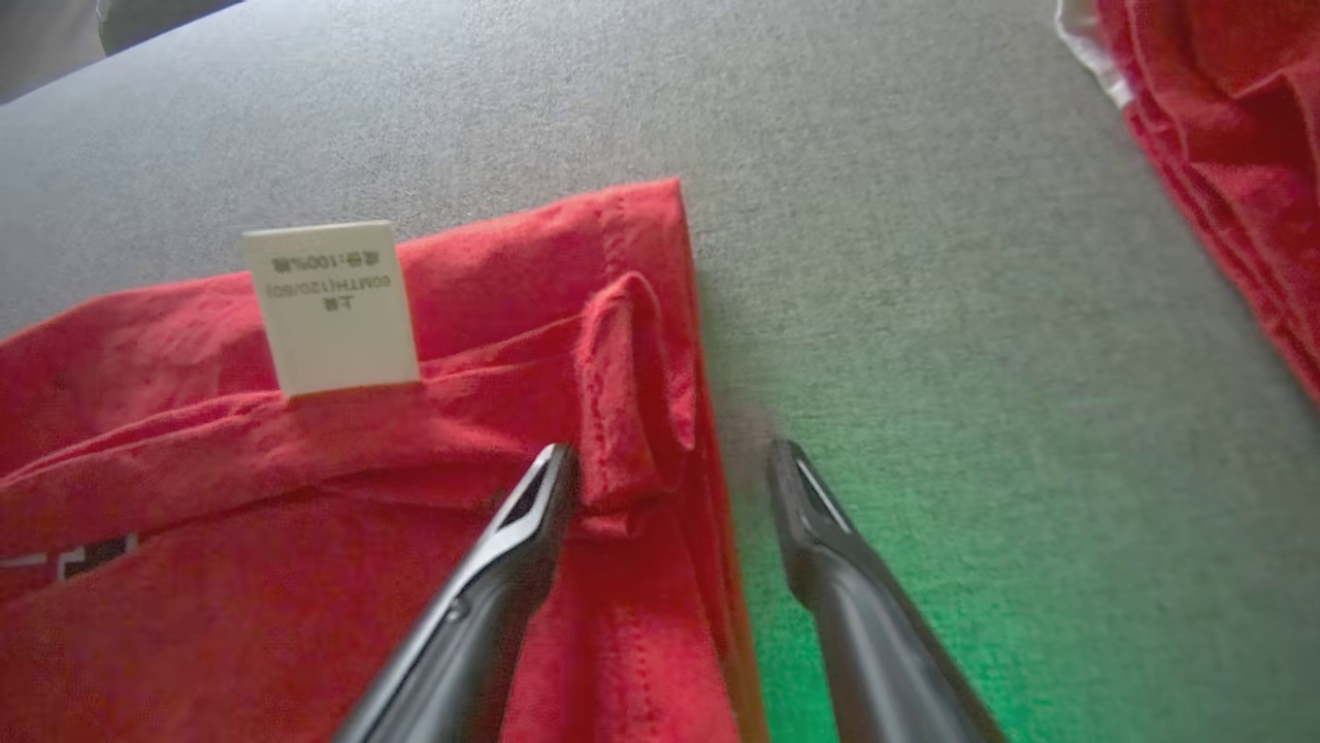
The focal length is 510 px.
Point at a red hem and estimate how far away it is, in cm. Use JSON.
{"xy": [629, 392], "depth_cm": 9.4}
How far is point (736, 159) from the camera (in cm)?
13.0
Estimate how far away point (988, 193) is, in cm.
11.5
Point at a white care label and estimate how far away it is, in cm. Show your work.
Pixel: (329, 304)
Edges: (317, 226), (343, 388)
Size in the image = √((343 - 317)² + (388 - 226)²) = 164 px
Physical size ≈ 3.2 cm
Depth = focal length × physical size / size in the image = 510 × 3.2 / 164 = 10.0 cm
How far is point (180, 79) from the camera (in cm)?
20.6
